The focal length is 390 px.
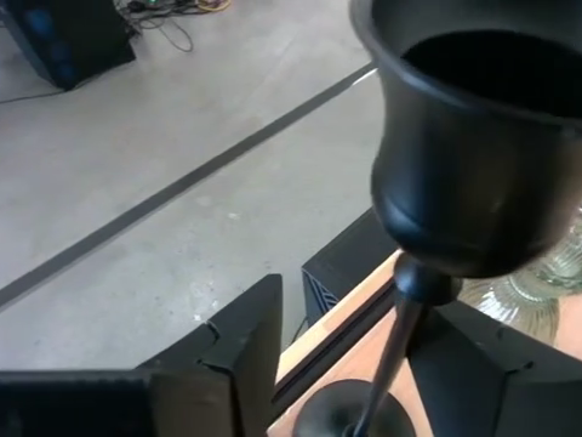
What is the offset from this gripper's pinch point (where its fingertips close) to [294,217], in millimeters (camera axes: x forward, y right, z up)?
(1440, 0, 22)

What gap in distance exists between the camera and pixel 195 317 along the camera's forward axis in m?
1.337

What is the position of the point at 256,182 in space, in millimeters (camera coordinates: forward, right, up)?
(1667, -143, 151)

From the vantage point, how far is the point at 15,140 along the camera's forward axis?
1941 millimetres

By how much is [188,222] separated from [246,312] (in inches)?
60.81

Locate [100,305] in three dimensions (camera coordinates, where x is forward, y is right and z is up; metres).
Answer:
(1.391, -0.667, -0.304)

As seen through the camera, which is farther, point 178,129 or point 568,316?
point 178,129

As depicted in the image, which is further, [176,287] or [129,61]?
[129,61]

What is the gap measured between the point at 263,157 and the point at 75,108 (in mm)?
1073

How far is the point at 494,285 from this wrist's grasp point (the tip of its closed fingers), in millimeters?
148

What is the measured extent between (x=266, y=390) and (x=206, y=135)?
6.140ft

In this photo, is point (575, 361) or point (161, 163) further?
point (161, 163)

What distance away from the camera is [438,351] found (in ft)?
0.266

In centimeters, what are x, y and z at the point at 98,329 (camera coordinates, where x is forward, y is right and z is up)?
(133.9, -64.7, -37.5)

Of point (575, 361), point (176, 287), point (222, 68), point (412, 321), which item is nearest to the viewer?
point (575, 361)

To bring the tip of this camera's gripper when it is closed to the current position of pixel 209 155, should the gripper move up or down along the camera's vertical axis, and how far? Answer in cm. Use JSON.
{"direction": "up", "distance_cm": 30.0}

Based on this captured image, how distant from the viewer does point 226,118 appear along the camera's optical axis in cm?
192.5

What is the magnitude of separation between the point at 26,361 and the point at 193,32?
6.474ft

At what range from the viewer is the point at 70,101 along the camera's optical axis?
2.090m

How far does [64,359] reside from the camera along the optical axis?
4.218 ft

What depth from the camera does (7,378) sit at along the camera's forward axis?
3.6 centimetres

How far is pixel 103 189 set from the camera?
170.9 cm

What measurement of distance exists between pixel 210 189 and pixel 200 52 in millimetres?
1049

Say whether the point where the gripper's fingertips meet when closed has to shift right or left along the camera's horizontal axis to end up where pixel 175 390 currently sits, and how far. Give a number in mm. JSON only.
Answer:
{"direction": "left", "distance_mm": 26}

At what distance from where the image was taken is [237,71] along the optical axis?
2150mm

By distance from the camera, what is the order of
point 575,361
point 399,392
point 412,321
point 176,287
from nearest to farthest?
point 575,361 < point 412,321 < point 399,392 < point 176,287

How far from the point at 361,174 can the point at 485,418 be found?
1624 millimetres
